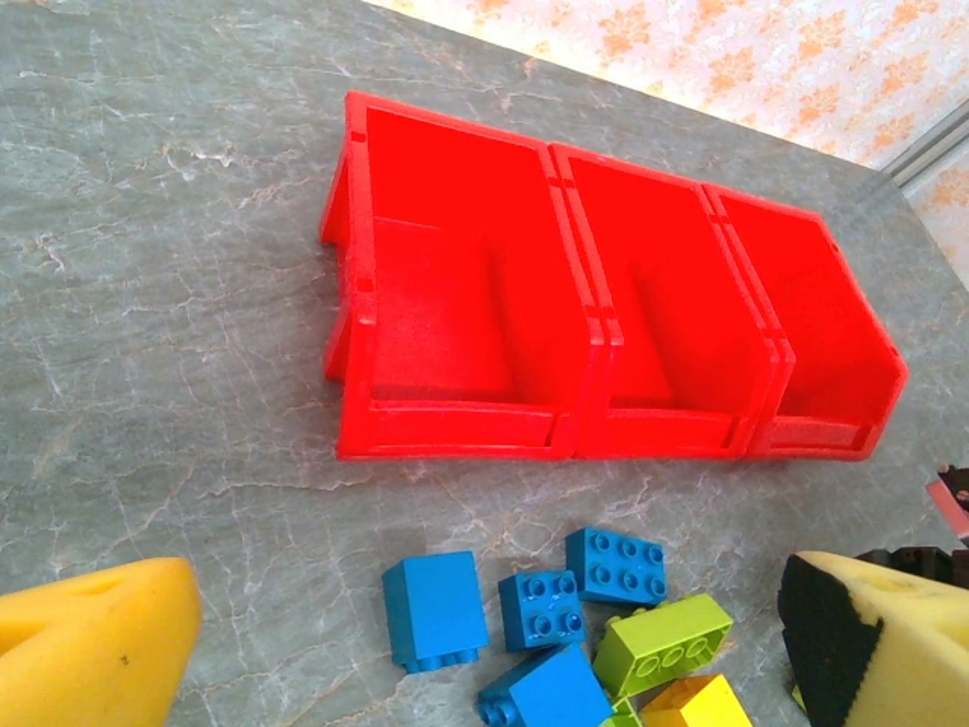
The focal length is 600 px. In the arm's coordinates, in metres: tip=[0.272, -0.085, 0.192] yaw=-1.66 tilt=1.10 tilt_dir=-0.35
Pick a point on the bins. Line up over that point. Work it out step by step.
Bins: pixel (456, 439)
Spot straight below the gripper: (290, 687)
Offset right in the picture ≈ 0.053 m
Offset up in the picture ≈ 0.101 m
Picture right, in the arm's axes = (cos(yaw), sin(yaw)) = (cos(-1.66), sin(-1.66)) = (-0.089, -0.996)
Picture up, in the arm's axes = (-sin(yaw), cos(yaw)) = (0.996, -0.089)
Move = offset right * picture right + offset up * picture up = 0.053 * (-0.089, -0.996) + 0.101 * (0.996, -0.089) = (0.096, -0.062) m
New position = tip + move = (0.272, -0.085) + (0.096, -0.062) = (0.368, -0.147) m
Distance to move = sqrt(0.096^2 + (-0.062)^2) = 0.114 m
Lined up already (within 0.02 m)? 0.114 >= 0.02, so no
